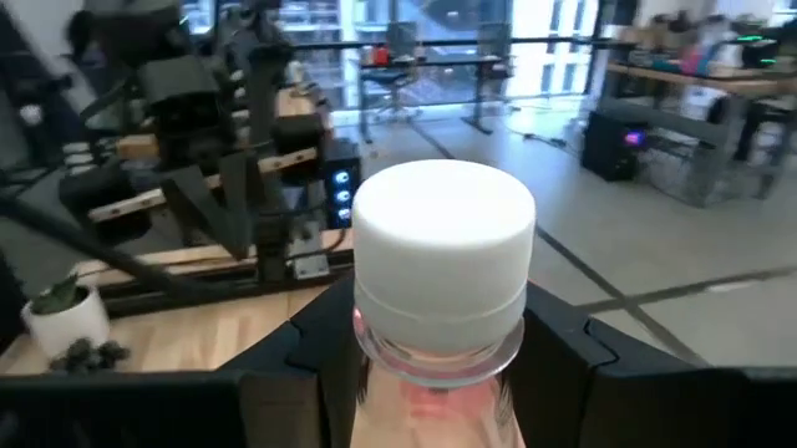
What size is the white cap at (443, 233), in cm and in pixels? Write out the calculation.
Actual span ≈ 3.1 cm
Opposite edges: (443, 161), (443, 354)
Span in the image = 354 − 161 = 193 px
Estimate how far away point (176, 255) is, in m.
0.746
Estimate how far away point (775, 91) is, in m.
2.559
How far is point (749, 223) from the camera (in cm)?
260.9
